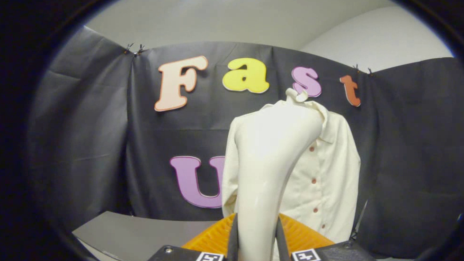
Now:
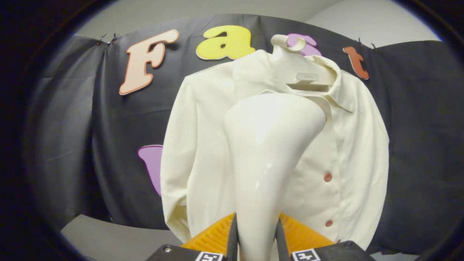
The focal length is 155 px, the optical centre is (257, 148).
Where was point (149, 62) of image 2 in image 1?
[183, 86]
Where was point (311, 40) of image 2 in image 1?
[313, 72]
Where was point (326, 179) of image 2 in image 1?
[313, 182]
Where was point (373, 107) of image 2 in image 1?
[349, 137]
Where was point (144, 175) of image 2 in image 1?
[173, 179]
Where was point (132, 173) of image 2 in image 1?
[162, 177]
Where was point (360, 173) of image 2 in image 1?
[335, 180]
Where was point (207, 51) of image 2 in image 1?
[231, 82]
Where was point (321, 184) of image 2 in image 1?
[309, 184]
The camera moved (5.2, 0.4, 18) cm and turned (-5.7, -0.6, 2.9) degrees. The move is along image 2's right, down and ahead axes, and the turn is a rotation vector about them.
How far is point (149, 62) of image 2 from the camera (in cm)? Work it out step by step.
Match in image 1: (183, 86)
Lens distortion: too large to triangulate
Depth by eye ≈ 38.7 cm
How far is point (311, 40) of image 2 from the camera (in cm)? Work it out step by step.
Match in image 1: (313, 72)
Lens distortion: too large to triangulate
Depth by eye ≈ 57.0 cm
